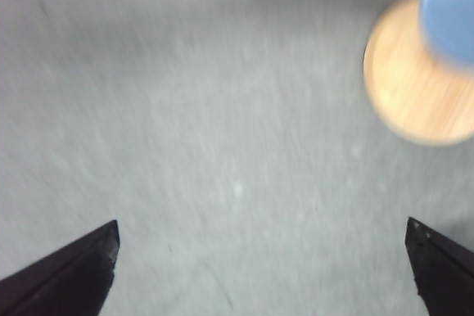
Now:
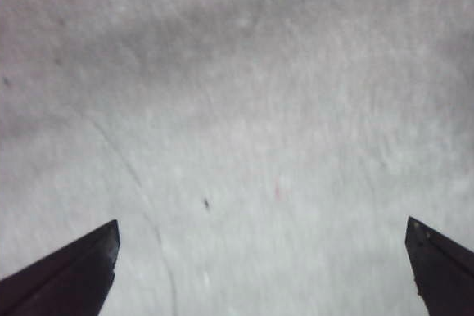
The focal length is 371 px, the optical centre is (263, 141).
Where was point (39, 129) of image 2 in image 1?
[184, 277]
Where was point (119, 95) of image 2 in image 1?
[229, 258]
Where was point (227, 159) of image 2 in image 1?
[286, 299]
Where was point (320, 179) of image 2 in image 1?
[342, 315]
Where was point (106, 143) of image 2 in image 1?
[219, 286]
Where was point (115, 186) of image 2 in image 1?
[220, 313]
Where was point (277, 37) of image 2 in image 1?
[318, 228]
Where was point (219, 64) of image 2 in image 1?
[285, 242]
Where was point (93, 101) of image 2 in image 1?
[215, 261]
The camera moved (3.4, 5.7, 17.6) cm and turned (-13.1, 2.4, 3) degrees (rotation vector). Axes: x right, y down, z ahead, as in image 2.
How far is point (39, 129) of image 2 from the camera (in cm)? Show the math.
Match in image 1: (184, 277)
Lens distortion: small
With the camera's turn undone = (184, 277) rotated by (13.1, -2.4, -3) degrees = (177, 192)
Parallax in x = 177 - 39 = 138 px
Pixels from centre = 177 - 263 = -86 px
Depth = (focal length * move right - pixels from centre * move ahead) / parallax = (371 * 3.4 - (-86) * 17.6) / 138 = (1261.4 - (-1513.6)) / 138 = 2775 / 138 = 20.1 cm
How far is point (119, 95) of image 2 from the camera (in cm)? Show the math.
Match in image 1: (229, 258)
Lens distortion: small
With the camera's turn undone = (229, 258) rotated by (13.1, -2.4, -3) degrees = (219, 172)
Parallax in x = 219 - 119 = 100 px
Pixels from centre = 219 - 263 = -44 px
Depth = (focal length * move right - pixels from centre * move ahead) / parallax = (371 * 3.4 - (-44) * 17.6) / 100 = (1261.4 - (-774.4)) / 100 = 2035.8 / 100 = 20.4 cm
